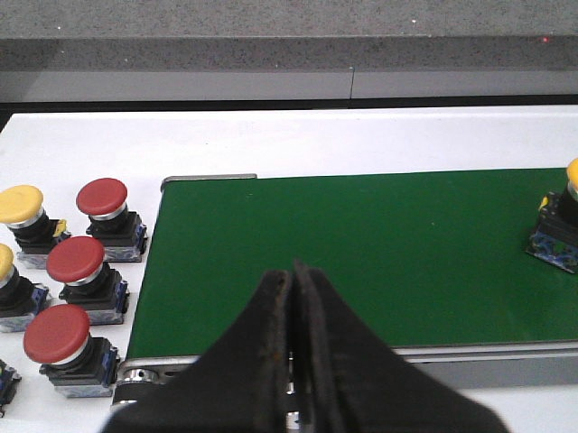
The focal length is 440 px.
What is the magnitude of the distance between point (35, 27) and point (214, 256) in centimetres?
36.4

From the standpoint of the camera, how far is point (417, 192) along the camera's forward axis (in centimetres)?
35.4

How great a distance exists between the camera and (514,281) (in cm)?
29.6

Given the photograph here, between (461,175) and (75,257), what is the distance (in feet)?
0.99

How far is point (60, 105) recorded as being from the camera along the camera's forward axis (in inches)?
21.52

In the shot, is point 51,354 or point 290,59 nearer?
point 51,354

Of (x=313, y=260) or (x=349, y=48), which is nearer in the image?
(x=313, y=260)

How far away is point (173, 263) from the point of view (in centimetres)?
31.0

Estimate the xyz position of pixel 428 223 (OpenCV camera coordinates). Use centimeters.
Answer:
(10.4, 2.0, 33.2)

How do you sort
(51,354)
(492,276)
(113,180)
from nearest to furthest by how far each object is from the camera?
(51,354) → (492,276) → (113,180)

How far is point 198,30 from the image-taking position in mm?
482

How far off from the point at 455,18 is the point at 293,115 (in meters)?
0.21

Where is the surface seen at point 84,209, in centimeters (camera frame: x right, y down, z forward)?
(-15.6, 1.0, 33.9)

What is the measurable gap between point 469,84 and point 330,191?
11.08 inches

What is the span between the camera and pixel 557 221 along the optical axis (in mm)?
288

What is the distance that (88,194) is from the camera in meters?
0.35

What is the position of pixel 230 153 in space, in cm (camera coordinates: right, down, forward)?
(-6.6, -4.7, 49.1)

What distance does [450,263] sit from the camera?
30.7 centimetres

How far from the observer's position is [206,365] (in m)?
0.07

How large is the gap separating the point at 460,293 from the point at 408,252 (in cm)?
4.3

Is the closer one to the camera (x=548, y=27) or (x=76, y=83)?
(x=548, y=27)

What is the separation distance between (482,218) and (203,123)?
13.04 inches

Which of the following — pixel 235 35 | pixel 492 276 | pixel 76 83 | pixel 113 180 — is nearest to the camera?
pixel 492 276
